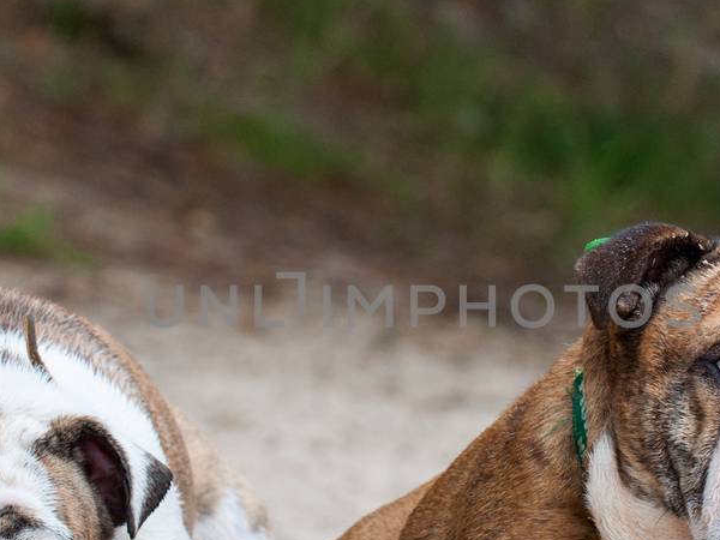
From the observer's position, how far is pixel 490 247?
537 inches

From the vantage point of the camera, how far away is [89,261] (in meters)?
11.7

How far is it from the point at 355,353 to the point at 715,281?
21.7ft

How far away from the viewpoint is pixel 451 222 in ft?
45.7

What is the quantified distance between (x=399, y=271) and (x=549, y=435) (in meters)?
8.07

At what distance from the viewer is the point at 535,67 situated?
50.7ft

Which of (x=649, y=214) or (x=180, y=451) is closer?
(x=180, y=451)

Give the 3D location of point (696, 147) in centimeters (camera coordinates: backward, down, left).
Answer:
(-1468, -90, -247)

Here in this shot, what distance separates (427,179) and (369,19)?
1724mm

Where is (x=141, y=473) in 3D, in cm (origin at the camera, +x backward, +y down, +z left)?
(-486, 49, 53)

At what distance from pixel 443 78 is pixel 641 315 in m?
10.5

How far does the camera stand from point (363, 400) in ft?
32.9

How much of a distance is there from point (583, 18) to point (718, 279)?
11.6m

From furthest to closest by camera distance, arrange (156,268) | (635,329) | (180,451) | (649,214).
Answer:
(649,214) > (156,268) > (180,451) > (635,329)

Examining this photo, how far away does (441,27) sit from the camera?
15.5 metres

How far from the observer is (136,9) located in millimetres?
14812

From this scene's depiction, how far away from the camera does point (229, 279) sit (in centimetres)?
1204

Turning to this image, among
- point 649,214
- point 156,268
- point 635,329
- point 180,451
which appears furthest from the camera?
point 649,214

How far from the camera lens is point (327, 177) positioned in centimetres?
1409

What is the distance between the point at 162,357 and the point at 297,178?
3.81 metres

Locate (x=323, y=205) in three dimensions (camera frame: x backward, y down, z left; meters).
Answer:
(-13.74, -0.44, 0.25)

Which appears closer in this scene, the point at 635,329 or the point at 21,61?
the point at 635,329

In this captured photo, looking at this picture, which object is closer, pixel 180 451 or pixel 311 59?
pixel 180 451
